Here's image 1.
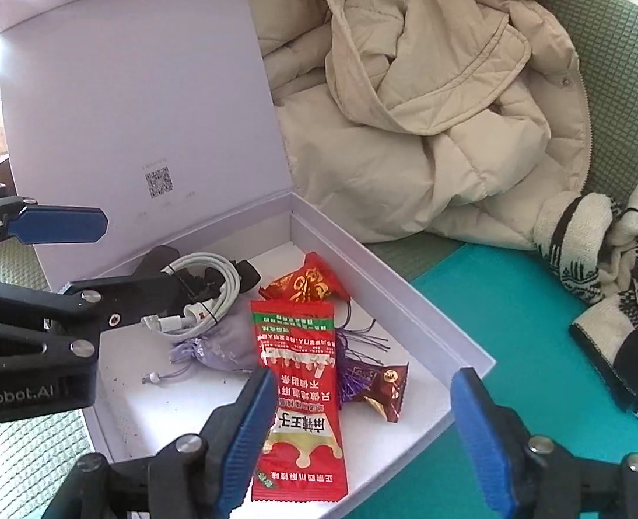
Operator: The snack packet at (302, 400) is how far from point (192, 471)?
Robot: 14.3 cm or so.
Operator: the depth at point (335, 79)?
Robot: The camera is 30.4 cm from point (335, 79).
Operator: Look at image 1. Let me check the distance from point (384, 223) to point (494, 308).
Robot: They're about 13.2 cm apart.
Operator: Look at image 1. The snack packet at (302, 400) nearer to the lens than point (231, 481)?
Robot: No
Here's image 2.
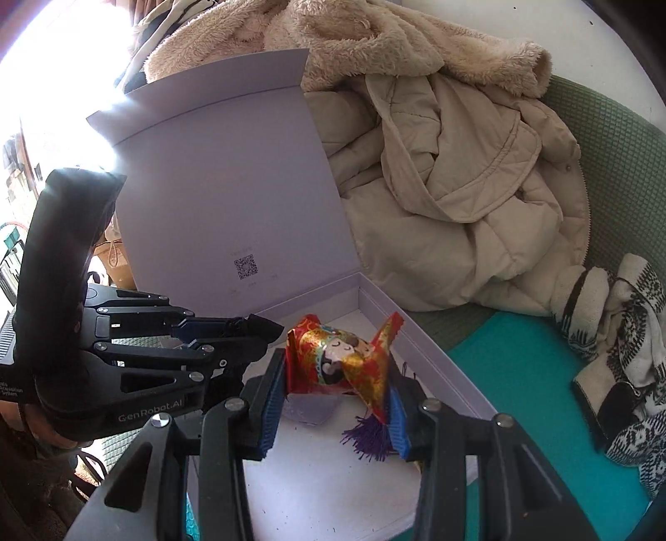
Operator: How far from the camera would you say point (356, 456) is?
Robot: The depth is 18.3 cm.
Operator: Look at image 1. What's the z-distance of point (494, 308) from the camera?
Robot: It's roughly 30.2 cm from the lens.
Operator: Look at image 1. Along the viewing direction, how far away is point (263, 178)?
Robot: The camera is 30.5 cm from point (263, 178).
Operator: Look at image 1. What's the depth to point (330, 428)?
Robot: It's roughly 20.3 cm from the lens.
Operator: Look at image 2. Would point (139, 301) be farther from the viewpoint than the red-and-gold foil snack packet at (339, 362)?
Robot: Yes
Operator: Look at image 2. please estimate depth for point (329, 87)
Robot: Its depth is about 24.5 cm.
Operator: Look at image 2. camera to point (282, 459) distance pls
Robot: The camera is 18.5 cm from point (282, 459).
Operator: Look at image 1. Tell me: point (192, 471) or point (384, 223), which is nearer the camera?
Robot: Point (192, 471) is in front.
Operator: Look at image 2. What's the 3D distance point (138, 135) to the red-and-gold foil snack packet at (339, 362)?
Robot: That's roughly 28.3 cm.
